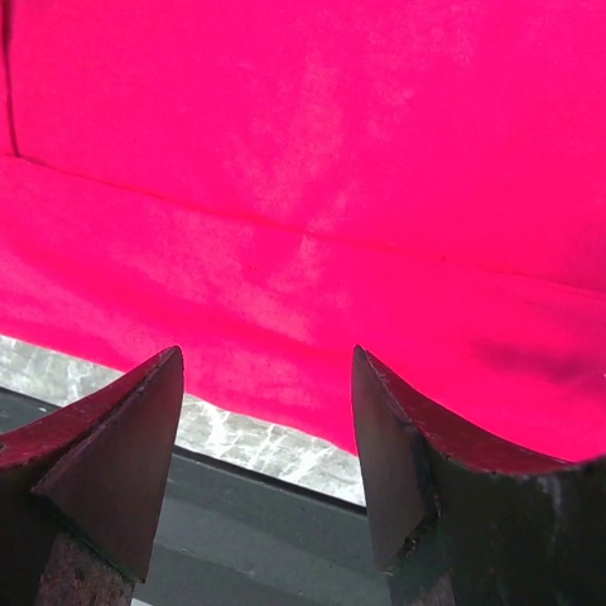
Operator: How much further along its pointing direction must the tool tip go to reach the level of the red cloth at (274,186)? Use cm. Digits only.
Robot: 10.0
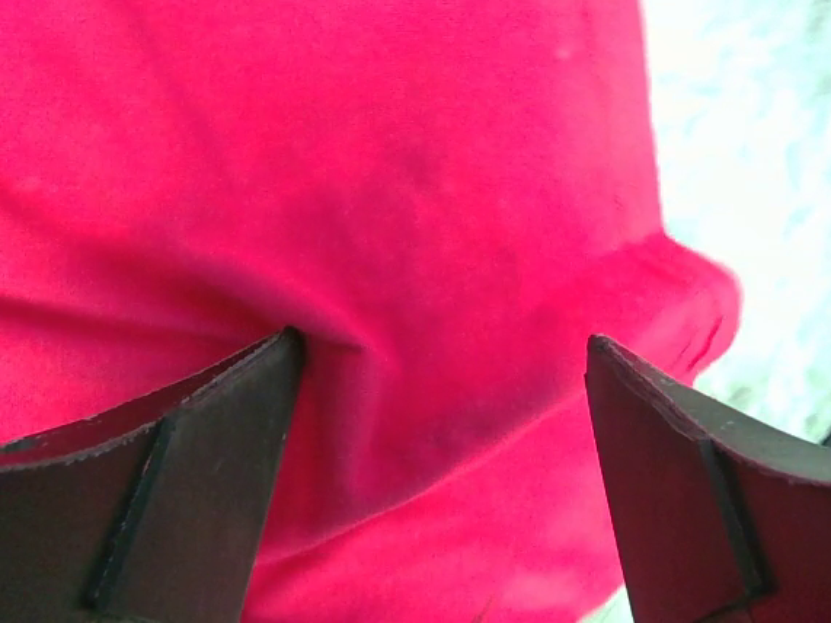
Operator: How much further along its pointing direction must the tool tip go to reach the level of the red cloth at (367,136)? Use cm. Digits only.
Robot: 4.3
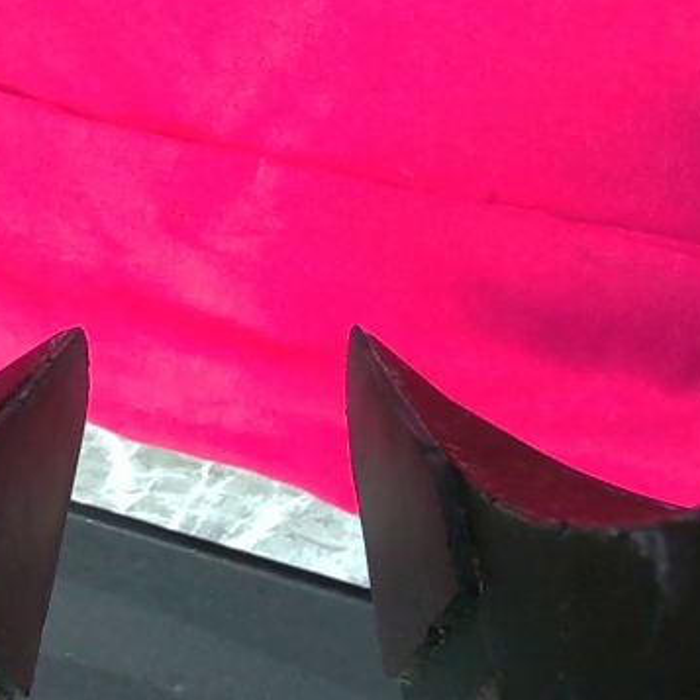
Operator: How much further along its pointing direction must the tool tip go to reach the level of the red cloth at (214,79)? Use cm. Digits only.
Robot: 8.7
